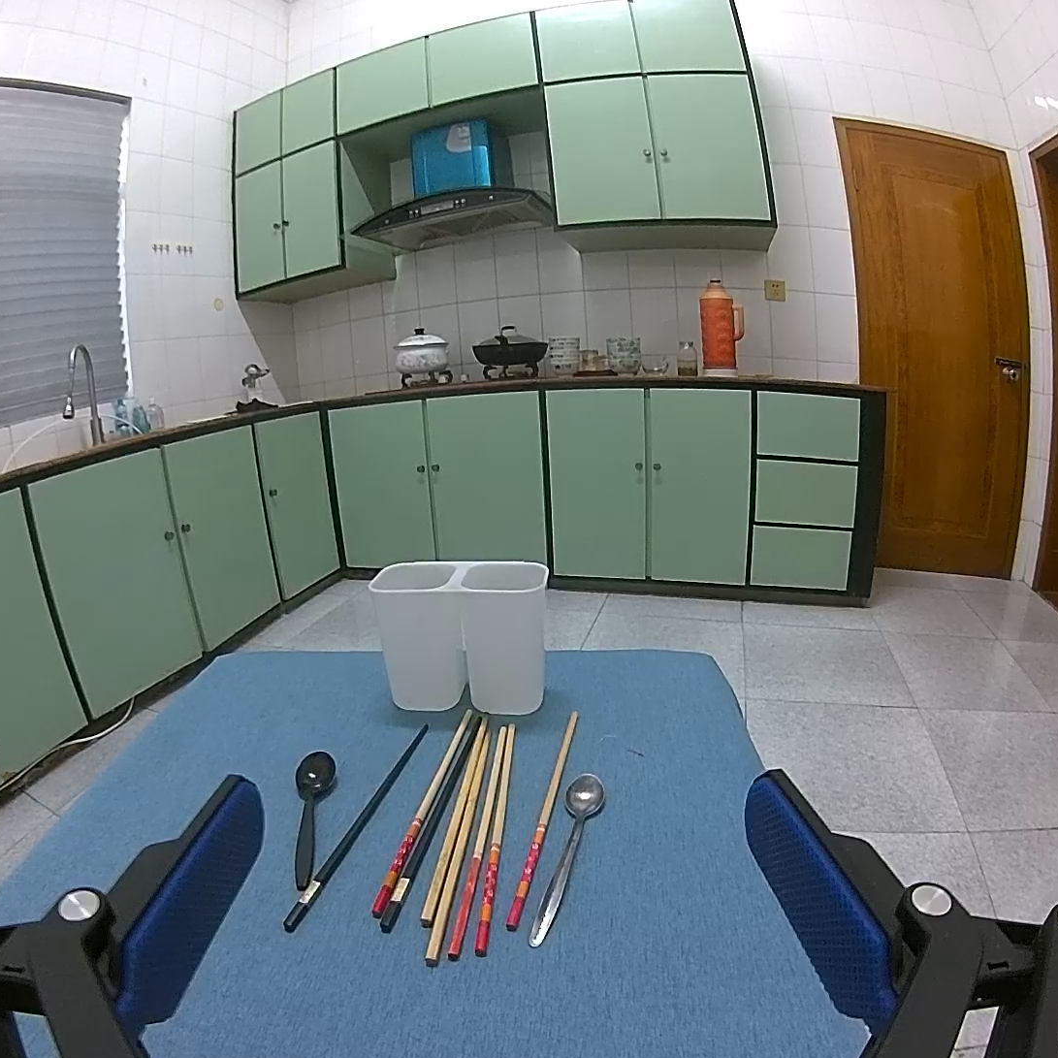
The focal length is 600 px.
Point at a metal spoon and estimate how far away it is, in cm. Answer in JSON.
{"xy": [583, 801], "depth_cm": 39.8}
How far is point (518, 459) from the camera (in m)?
2.100
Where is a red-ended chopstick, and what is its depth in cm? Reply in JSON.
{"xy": [513, 919], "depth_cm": 30.6}
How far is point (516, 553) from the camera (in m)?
2.247
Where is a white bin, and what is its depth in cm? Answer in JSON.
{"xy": [502, 595], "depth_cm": 47.1}
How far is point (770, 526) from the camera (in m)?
1.882
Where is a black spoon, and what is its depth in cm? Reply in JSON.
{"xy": [313, 775], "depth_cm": 42.9}
